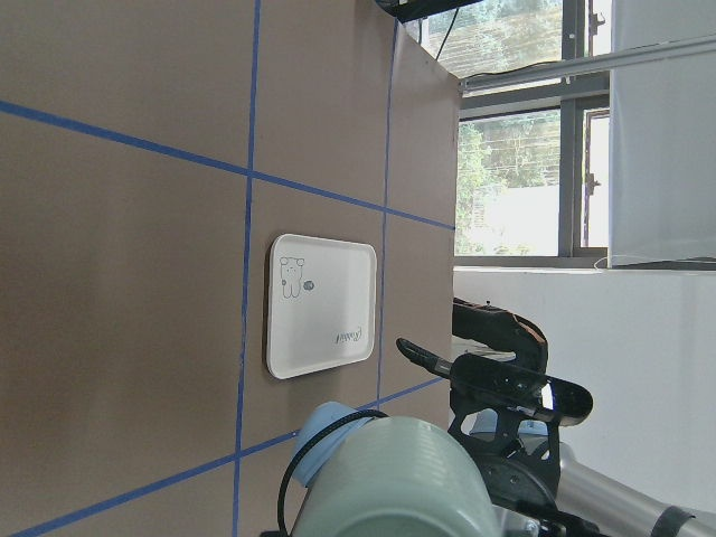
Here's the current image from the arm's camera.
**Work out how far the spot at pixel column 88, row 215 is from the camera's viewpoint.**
53.6 cm

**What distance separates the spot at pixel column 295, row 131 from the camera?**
81.8 cm

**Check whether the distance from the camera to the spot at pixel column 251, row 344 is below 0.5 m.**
No

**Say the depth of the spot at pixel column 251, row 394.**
75.0 cm

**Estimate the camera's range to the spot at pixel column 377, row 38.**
102.4 cm

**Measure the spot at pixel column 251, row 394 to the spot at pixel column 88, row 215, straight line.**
34.2 cm

